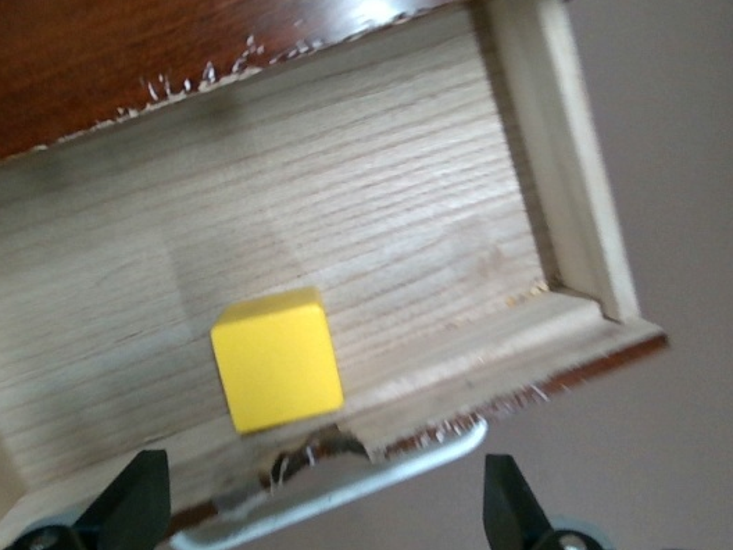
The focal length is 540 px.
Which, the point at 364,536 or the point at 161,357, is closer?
the point at 161,357

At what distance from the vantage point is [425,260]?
284mm

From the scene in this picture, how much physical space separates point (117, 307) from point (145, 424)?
0.062 m

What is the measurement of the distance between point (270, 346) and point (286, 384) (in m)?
0.018

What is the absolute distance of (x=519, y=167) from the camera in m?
0.282

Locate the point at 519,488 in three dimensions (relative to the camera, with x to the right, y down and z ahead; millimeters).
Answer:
(36, 51, 127)

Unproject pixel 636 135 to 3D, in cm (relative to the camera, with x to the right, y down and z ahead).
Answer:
(20.9, -10.8, 41.3)

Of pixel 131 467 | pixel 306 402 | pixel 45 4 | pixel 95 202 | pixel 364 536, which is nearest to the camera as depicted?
pixel 131 467

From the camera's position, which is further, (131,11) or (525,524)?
(131,11)

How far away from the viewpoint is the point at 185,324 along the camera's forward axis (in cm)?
27.2

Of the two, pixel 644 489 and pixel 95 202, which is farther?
pixel 644 489

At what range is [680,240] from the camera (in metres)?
0.429

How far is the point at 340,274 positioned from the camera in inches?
10.97

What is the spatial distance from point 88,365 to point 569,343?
0.235 meters

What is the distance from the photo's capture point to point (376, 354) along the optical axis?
28.7cm

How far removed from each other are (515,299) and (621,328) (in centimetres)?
6.1

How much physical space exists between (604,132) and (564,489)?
0.944 ft

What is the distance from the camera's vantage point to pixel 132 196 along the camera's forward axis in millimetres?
260

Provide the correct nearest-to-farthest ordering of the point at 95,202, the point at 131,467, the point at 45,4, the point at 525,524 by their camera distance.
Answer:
the point at 525,524, the point at 131,467, the point at 45,4, the point at 95,202

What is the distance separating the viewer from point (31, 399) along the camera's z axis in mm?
267

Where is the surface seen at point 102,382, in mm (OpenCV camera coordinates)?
(-134, 54, 271)

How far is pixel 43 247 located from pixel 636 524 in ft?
1.585

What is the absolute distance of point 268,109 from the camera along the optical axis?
0.261 meters
